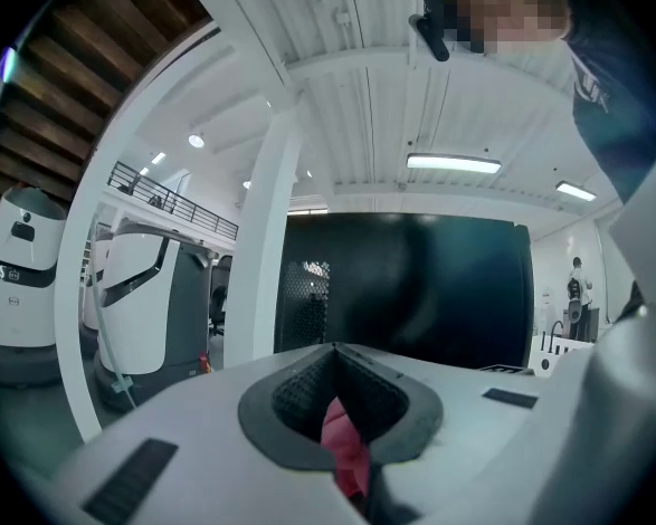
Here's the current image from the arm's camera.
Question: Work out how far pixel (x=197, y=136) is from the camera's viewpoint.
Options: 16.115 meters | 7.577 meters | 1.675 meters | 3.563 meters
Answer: 3.563 meters

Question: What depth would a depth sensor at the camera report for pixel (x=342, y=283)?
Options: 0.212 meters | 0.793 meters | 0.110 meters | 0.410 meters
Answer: 0.212 meters

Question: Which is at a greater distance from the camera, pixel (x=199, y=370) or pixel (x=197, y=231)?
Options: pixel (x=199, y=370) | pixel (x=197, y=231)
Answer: pixel (x=197, y=231)

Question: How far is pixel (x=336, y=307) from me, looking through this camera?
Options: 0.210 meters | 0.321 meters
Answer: 0.210 meters

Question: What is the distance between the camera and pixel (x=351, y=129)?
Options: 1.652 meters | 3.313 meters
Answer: 1.652 meters

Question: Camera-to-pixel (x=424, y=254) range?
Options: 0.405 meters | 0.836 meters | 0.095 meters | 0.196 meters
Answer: 0.196 meters

